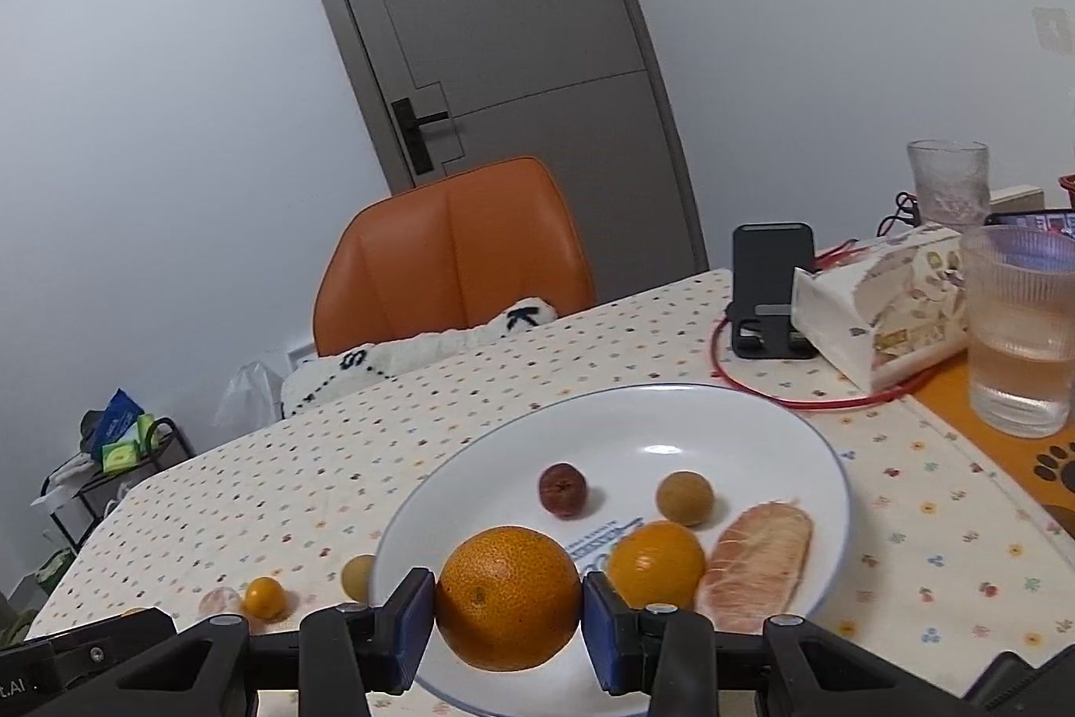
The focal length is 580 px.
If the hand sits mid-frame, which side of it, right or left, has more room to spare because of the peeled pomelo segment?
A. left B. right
A.
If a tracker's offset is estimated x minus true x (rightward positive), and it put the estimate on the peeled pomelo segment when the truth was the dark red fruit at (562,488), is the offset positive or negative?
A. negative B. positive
B.
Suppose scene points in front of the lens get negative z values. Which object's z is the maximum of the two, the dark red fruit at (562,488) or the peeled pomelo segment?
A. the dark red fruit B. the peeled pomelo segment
B.
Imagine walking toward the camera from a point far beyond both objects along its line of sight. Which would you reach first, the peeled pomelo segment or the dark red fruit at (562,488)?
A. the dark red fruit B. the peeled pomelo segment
A.
